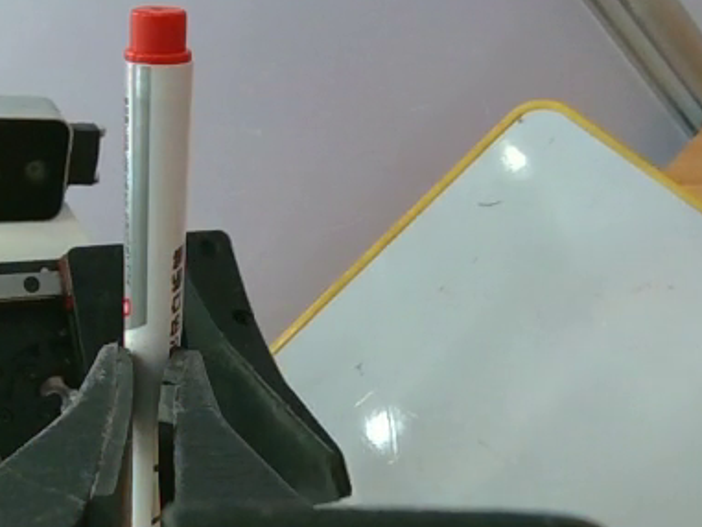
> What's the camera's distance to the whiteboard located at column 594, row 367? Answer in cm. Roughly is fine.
49
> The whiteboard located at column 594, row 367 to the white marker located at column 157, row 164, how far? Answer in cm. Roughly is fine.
42
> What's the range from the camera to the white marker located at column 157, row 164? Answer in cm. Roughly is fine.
12
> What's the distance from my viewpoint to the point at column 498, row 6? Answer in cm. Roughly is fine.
84
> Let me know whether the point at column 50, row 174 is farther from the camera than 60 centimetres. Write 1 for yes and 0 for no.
0
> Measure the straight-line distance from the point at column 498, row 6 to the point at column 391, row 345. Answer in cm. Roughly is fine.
47
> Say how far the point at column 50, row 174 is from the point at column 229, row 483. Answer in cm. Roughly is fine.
22
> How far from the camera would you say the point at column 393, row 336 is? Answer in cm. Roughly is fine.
51
